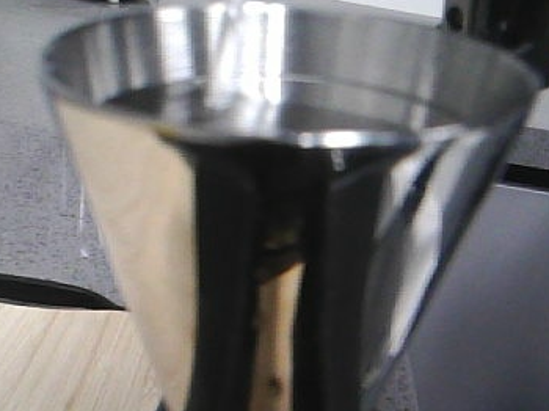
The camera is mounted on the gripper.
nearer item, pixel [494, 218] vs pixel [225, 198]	pixel [225, 198]
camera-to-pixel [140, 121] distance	6.3 cm
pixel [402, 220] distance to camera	6.7 cm
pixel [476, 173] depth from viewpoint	7.0 cm
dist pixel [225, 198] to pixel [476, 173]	2.4 cm
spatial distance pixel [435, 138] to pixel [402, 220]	0.8 cm
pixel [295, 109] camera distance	11.2 cm
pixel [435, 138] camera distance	6.3 cm
